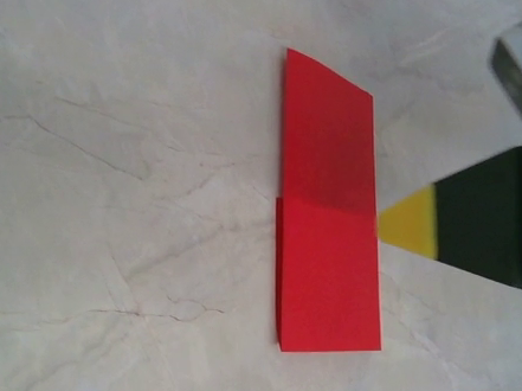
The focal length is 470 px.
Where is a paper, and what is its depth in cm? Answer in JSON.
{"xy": [329, 265], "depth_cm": 31.0}
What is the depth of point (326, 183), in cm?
31.5
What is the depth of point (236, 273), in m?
0.266
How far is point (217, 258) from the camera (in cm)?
25.9
